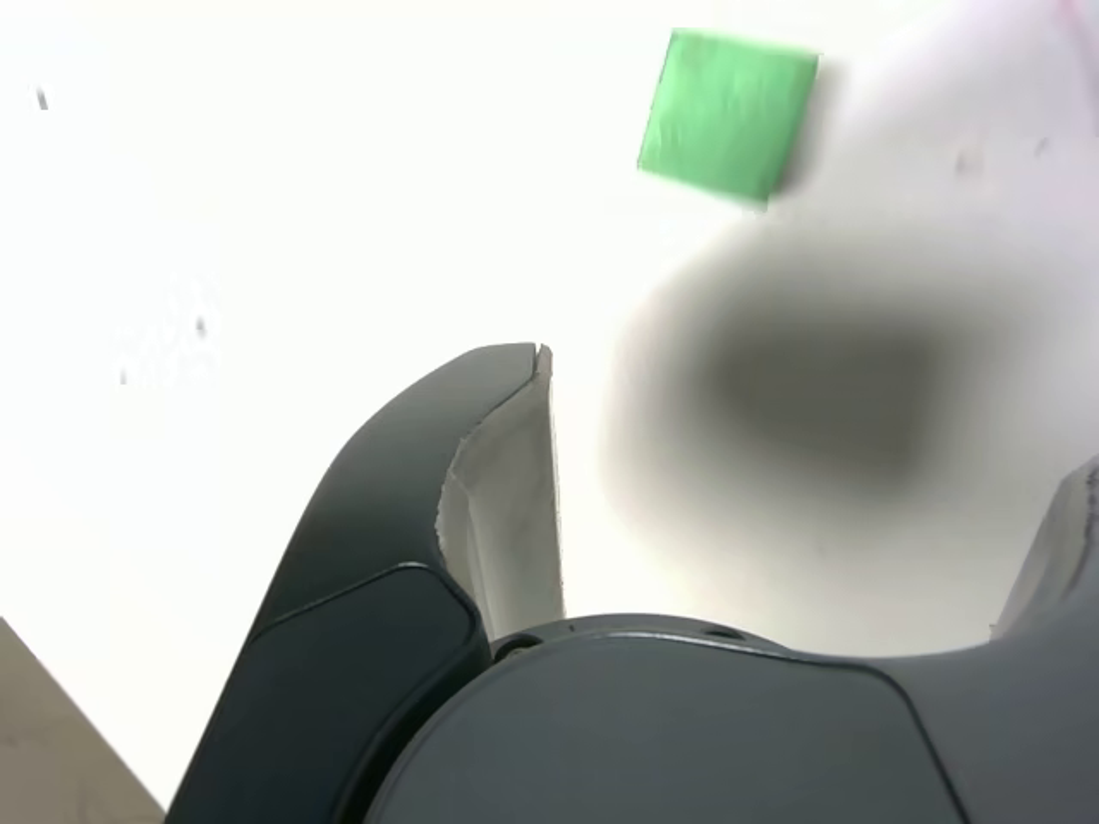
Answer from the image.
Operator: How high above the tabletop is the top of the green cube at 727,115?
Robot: 40 mm
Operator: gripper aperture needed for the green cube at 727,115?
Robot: 39 mm
